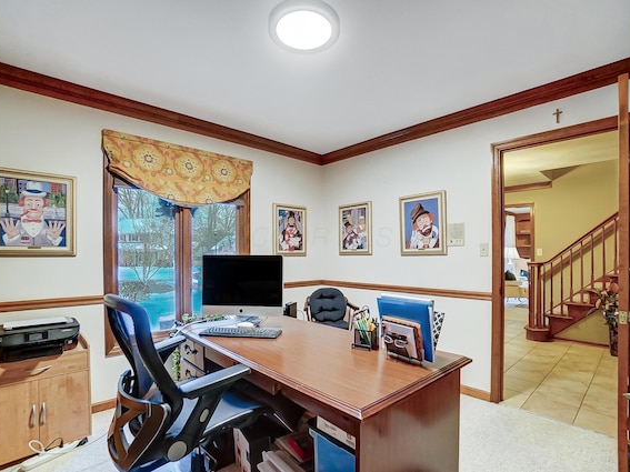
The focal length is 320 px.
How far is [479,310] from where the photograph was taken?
282 centimetres

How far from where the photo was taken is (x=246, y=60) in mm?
2130

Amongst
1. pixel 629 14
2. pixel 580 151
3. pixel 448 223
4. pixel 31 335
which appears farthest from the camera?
pixel 580 151

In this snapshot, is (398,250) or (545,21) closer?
(545,21)

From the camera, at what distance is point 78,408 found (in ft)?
7.07

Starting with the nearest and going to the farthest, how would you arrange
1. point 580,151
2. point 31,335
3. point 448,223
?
point 31,335, point 448,223, point 580,151

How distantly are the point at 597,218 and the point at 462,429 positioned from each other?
4.41 m

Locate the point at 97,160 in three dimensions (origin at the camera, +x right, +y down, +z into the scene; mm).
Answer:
(-1757, -611, 2611)

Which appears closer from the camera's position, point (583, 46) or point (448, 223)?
point (583, 46)

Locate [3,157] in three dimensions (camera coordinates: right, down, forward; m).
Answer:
(-2.16, -0.55, 2.26)

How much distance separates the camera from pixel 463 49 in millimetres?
1986

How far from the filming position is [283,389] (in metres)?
1.30

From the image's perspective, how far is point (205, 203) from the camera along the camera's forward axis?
3.15 meters

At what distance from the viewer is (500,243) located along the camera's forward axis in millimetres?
2739

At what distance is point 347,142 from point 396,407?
318 centimetres

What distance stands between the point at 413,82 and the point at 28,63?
2.70m

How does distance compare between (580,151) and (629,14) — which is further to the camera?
(580,151)

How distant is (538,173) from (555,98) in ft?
9.58

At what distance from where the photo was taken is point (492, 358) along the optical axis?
272 centimetres

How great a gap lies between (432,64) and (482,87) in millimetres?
583

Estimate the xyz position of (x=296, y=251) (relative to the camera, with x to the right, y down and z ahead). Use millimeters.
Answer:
(-234, 193, 3992)

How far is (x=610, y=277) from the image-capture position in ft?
14.4

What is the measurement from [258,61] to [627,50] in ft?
7.80
